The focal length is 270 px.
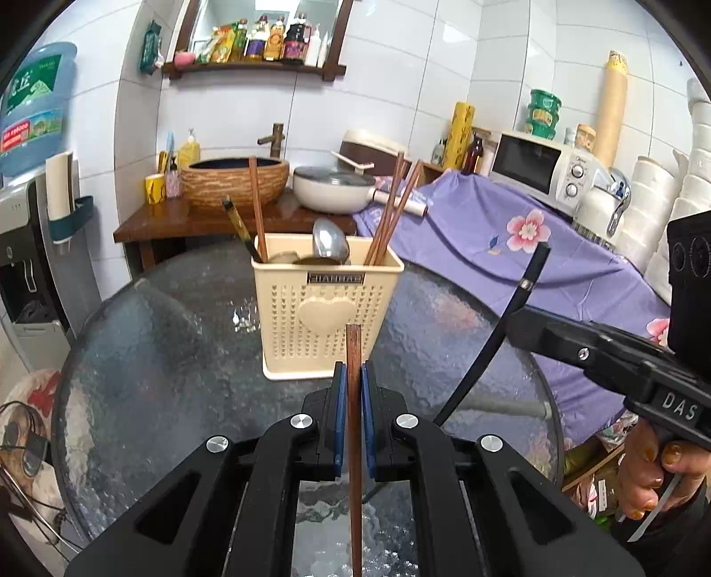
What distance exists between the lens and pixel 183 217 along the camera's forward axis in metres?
0.696

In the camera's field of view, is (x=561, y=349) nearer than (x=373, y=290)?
Yes

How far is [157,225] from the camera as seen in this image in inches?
24.85

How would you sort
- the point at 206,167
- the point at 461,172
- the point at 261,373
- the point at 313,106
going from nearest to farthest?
the point at 261,373
the point at 206,167
the point at 313,106
the point at 461,172

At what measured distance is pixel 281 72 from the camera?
0.805 m

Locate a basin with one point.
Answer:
(235, 179)

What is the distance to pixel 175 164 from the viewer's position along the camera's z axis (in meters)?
0.796

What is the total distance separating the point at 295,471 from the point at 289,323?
8.18 inches

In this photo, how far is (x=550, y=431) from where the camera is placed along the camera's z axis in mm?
284

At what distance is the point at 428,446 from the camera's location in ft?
0.215

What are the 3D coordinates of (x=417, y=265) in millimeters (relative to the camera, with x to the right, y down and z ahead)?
(149, -80, 644)

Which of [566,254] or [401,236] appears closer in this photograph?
[566,254]

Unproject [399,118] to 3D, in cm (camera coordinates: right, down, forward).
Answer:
(21.1, -86.1, 108.7)

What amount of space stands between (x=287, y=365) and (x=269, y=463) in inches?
9.99

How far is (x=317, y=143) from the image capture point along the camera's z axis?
1.052m

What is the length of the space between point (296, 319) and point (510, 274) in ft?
2.329

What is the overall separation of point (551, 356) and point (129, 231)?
3.039 ft

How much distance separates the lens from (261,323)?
257 millimetres

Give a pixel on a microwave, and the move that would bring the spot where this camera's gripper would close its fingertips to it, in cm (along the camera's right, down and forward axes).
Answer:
(539,166), offset (67.5, -51.8, 61.2)
